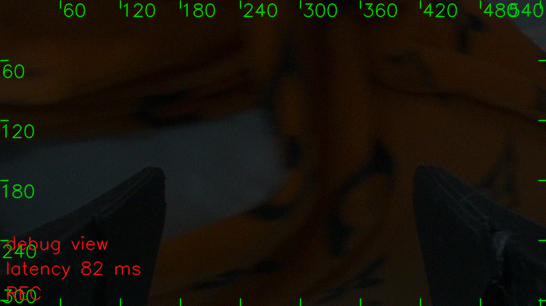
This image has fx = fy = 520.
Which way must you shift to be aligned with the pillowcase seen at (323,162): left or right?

Right.

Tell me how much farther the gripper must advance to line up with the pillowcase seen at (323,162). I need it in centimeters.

4.7 cm.

